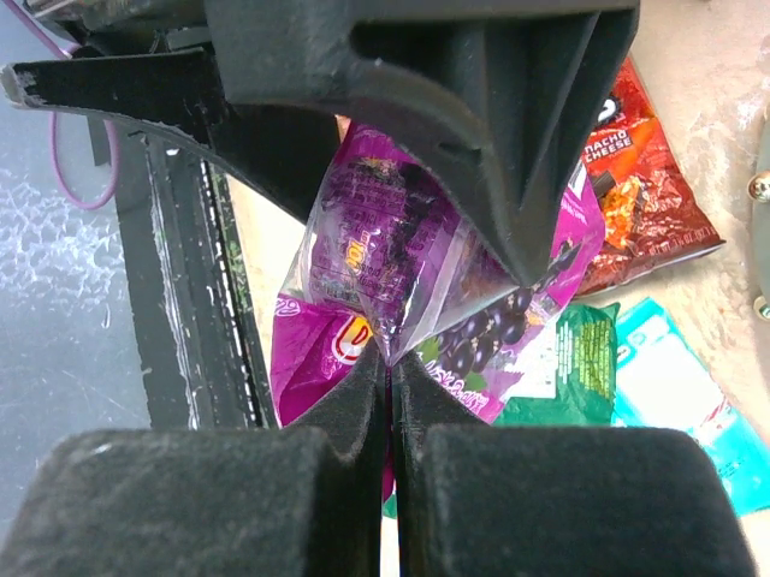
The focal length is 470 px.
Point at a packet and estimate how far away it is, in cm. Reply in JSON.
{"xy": [667, 390], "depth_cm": 34.7}
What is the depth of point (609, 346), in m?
0.36
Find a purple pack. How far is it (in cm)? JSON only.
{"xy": [391, 269], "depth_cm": 14.0}
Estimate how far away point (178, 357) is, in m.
0.47
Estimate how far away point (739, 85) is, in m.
0.38
